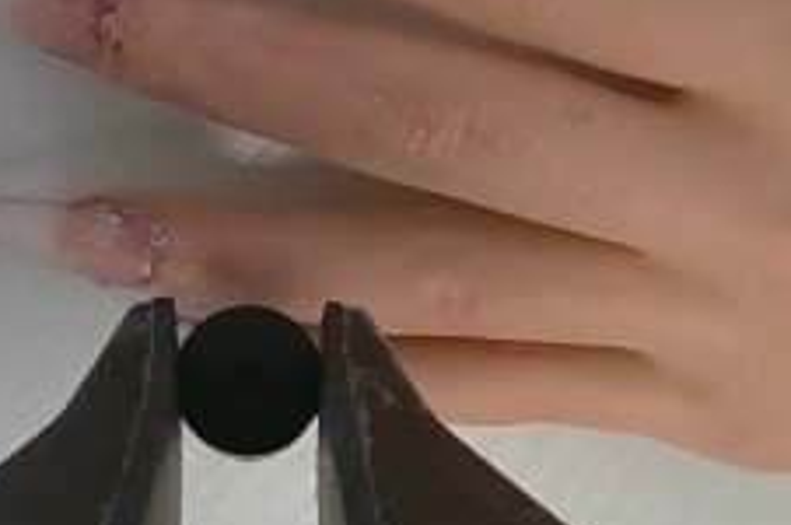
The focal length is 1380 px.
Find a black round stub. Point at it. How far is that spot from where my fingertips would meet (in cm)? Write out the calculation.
Where the fingertips would meet: at (254, 338), depth ~ 14.9 cm
Black round stub: at (250, 369), depth ~ 14.4 cm
Forward = object depth - fingertip depth = 14.4 - 14.9 = -0.5 cm
Right of the fingertips ~ 0.0 cm
Down from the fingertips ~ 0.3 cm
Straight-line distance = sqrt(forward**2 + right**2 + down**2) = sqrt((-0.5)**2 + 0.0**2 + 0.3**2) = 0.6 cm
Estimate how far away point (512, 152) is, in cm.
15.9
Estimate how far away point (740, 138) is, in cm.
15.8
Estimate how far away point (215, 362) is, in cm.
14.2
